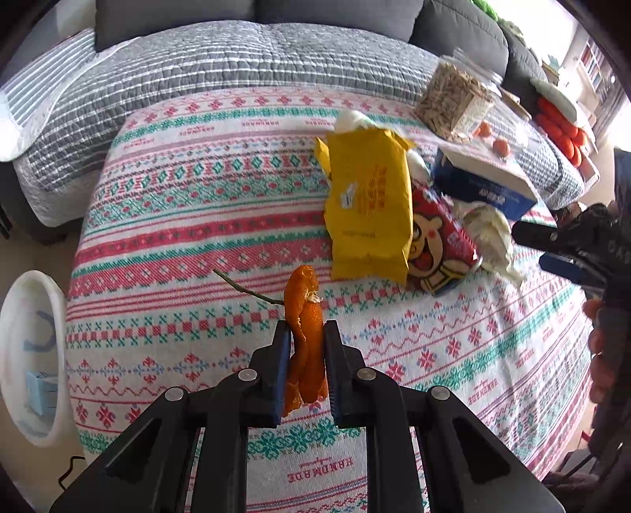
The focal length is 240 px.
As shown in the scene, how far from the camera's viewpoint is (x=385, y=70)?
0.298m

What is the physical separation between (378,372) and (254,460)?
99mm

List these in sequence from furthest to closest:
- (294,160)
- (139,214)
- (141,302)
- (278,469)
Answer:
(294,160)
(139,214)
(141,302)
(278,469)

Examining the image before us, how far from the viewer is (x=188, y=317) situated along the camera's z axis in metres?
0.137

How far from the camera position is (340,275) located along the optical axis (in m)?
0.164

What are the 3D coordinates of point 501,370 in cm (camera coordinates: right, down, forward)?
(17.2, 9.4, 14.9)

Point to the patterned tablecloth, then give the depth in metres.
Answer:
(196, 245), 0.159 metres

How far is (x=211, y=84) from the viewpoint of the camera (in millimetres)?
250

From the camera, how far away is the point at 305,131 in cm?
23.5

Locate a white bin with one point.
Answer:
(23, 339)

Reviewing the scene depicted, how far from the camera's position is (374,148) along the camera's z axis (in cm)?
15.4

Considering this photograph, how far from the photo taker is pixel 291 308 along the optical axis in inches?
4.26

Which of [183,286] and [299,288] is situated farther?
[183,286]

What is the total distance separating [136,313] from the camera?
0.426 feet

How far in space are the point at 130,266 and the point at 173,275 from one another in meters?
0.039

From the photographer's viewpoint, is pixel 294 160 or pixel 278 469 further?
pixel 294 160

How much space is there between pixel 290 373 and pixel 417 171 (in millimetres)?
194

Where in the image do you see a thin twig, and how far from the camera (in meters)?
[245, 290], 0.152 meters

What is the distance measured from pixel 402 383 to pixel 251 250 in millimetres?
138

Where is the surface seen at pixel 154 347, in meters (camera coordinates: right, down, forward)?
(-0.097, 0.052, 0.124)
